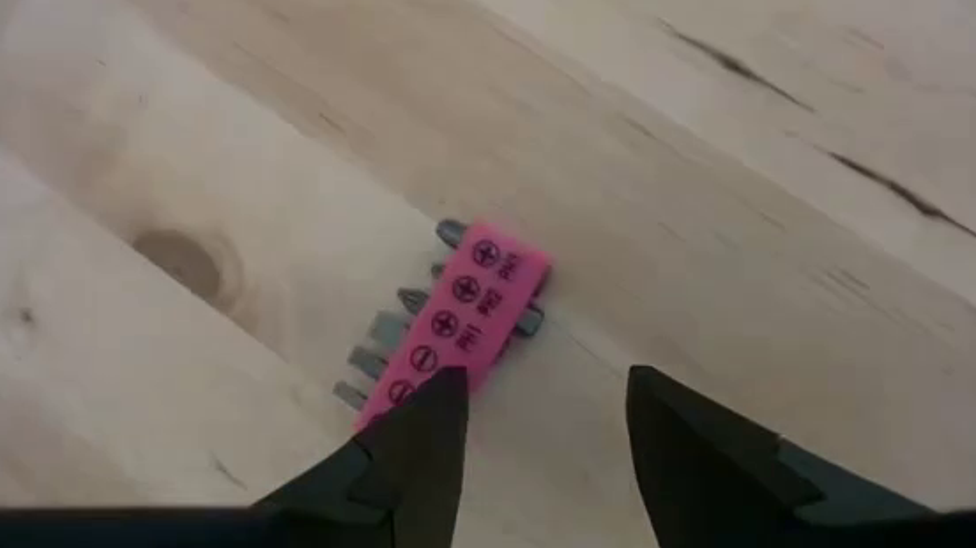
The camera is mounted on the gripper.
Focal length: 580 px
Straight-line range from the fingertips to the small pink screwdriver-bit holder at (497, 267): twenty-five millimetres.
